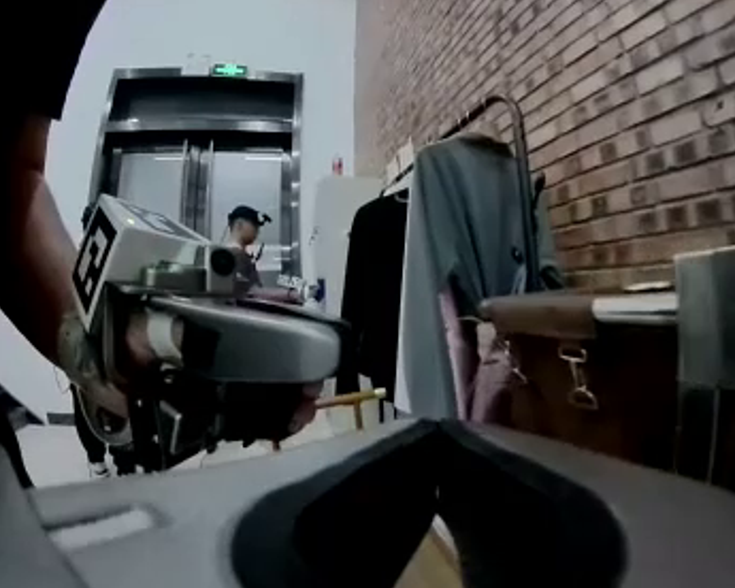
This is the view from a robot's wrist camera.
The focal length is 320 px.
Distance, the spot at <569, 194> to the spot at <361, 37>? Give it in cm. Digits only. 321.4
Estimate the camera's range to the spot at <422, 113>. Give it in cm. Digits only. 150.4
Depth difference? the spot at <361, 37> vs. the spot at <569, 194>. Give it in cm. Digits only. 207.9
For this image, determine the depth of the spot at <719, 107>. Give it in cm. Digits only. 30.0
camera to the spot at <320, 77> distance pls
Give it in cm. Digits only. 300.7
